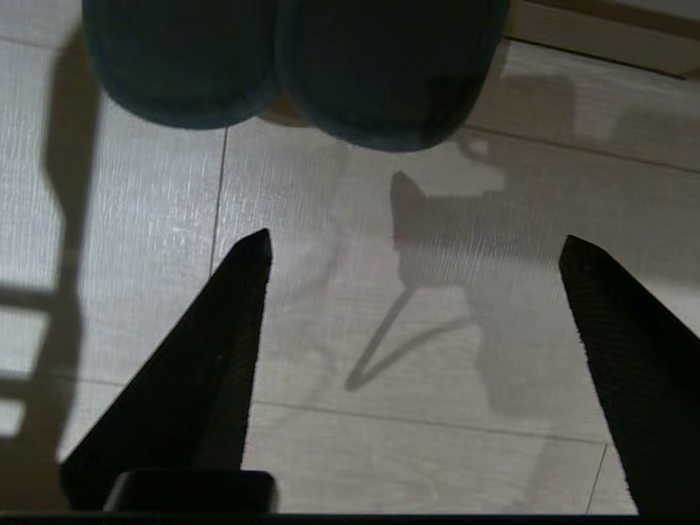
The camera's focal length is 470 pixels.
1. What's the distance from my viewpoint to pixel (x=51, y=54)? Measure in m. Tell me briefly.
0.26 m, roughly.
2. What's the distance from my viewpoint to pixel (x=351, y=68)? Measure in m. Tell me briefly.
0.16 m, roughly.
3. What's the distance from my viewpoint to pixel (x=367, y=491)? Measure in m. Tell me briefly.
0.31 m, roughly.
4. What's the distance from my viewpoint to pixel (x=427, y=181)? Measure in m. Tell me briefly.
0.27 m, roughly.
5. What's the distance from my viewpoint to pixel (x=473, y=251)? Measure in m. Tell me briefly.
0.28 m, roughly.
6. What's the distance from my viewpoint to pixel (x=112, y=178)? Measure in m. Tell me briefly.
0.27 m, roughly.
